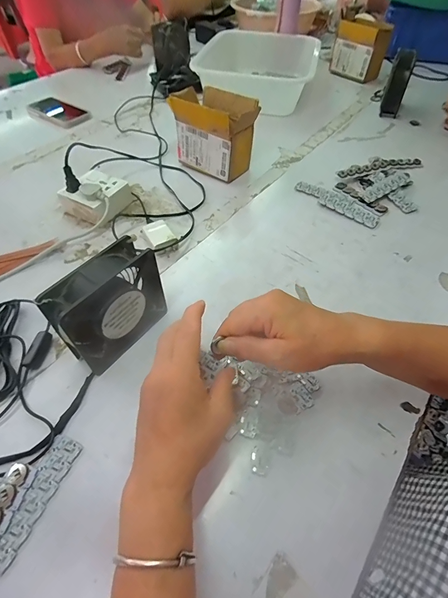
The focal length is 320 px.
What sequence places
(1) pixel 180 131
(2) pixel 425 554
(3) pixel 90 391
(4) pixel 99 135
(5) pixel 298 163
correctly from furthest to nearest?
(4) pixel 99 135 → (5) pixel 298 163 → (1) pixel 180 131 → (3) pixel 90 391 → (2) pixel 425 554

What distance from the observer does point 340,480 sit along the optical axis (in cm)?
30.7

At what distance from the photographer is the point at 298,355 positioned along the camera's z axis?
10.52 inches

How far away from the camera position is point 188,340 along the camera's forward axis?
10.35 inches

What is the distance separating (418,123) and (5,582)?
3.457 feet

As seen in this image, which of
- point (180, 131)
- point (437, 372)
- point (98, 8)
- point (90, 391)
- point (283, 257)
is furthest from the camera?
point (98, 8)

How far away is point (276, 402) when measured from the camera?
1.144ft

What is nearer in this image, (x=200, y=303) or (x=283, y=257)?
(x=200, y=303)

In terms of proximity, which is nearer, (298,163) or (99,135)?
(298,163)

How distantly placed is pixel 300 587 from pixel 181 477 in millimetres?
144

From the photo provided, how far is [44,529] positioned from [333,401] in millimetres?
304

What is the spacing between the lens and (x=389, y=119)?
30.73 inches

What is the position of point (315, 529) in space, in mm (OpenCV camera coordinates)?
(81, 204, 284)

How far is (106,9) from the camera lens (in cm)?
106.3

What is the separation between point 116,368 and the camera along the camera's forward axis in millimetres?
377

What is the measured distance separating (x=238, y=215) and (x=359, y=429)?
1.257ft

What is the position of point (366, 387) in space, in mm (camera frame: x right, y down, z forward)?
(163, 101, 367)

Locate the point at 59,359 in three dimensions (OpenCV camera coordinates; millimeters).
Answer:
(-202, 74, 394)

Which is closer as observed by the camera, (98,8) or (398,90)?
(398,90)

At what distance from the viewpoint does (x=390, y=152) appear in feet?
2.230

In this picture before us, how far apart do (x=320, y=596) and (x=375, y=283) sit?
0.367 meters

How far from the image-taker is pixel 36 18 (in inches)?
39.69

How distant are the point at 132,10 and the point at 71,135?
73.9cm
